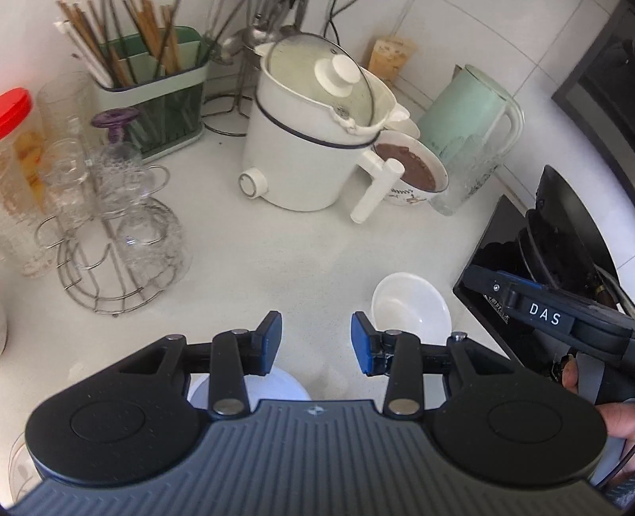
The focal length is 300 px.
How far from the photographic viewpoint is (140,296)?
0.934 feet

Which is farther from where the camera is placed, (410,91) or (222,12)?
(410,91)

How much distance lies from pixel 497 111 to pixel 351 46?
41.7 centimetres

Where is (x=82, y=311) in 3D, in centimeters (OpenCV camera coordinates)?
(-26.0, 6.9, 24.8)

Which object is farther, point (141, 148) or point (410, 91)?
point (410, 91)

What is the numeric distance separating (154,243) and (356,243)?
27.7 centimetres

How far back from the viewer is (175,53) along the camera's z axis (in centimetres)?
26.6

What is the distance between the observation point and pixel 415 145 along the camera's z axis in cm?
51.6

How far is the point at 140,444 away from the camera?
0.136ft

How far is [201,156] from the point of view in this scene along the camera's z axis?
41.8 cm

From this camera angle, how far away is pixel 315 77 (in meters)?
0.30

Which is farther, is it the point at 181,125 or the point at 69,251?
the point at 181,125

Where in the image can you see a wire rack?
(112, 246)

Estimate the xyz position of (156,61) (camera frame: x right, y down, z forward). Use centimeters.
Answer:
(-19.9, -23.3, 27.3)

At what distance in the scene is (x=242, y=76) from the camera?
449 millimetres

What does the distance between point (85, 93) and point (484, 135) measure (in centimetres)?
69.9

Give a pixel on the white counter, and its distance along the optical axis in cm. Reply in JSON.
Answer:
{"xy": [254, 254], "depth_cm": 36.3}

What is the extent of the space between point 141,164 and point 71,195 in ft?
0.30

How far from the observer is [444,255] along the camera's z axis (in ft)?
1.58
